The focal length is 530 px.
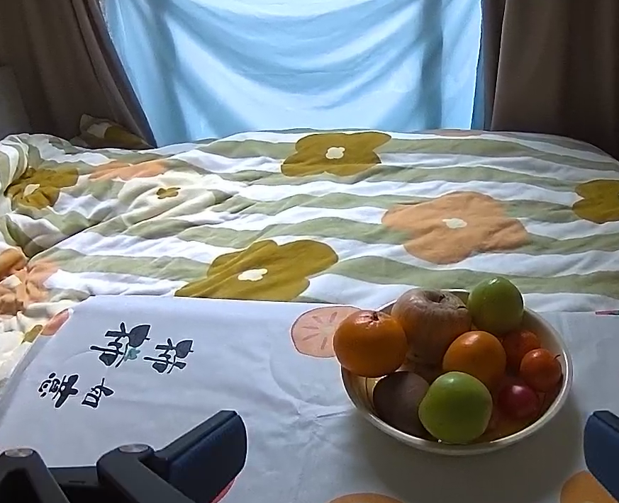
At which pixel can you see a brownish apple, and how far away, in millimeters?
(432, 320), 435 millimeters

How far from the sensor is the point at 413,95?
1.71 m

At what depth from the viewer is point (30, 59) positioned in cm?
168.9

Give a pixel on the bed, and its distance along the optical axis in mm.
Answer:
(333, 196), 1202 mm

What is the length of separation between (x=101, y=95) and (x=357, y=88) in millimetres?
947

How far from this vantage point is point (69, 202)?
131.4 centimetres

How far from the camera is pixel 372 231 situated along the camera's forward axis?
1.05 m

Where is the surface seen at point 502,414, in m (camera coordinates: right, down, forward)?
(0.155, 0.133, 0.397)

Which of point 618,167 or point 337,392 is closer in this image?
point 337,392

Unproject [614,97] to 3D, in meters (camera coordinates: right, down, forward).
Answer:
(0.905, -0.496, 1.375)

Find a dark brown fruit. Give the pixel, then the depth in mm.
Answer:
[400,398], 397 mm

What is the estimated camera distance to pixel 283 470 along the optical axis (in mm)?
399

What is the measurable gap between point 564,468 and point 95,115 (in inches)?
77.31

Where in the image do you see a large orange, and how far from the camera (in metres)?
(370, 343), 0.414 metres

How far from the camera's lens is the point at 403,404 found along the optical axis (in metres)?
0.39

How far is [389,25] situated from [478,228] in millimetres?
915

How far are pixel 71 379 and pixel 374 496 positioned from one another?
0.35 meters

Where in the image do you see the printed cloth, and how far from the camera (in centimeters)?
(276,416), 45.1 centimeters

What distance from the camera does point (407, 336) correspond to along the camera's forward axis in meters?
0.44

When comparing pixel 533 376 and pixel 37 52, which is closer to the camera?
pixel 533 376

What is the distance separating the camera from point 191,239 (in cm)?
114.5

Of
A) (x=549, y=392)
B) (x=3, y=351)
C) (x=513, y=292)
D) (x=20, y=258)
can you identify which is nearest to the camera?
(x=549, y=392)
